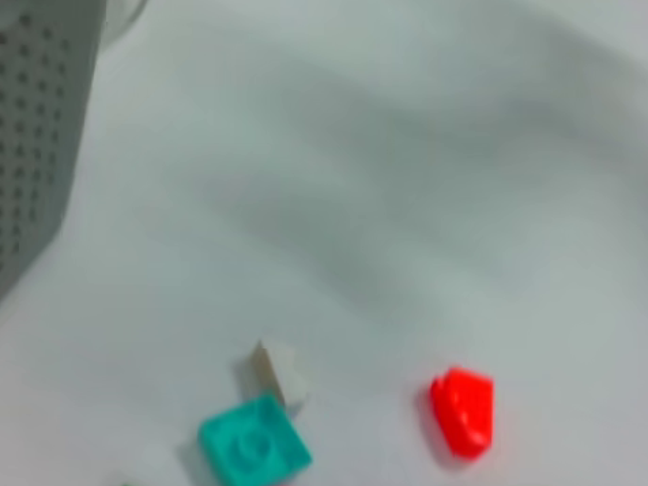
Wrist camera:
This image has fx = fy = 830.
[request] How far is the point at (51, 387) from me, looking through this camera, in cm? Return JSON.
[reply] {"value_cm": 30.9}
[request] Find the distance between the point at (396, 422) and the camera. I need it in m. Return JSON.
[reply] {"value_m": 0.348}
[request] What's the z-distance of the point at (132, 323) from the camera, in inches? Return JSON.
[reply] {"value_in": 13.3}
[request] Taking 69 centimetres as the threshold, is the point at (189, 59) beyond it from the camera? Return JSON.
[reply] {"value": false}
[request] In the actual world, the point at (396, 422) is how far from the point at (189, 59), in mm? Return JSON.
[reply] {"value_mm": 231}
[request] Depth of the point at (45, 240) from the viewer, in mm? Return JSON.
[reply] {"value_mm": 326}
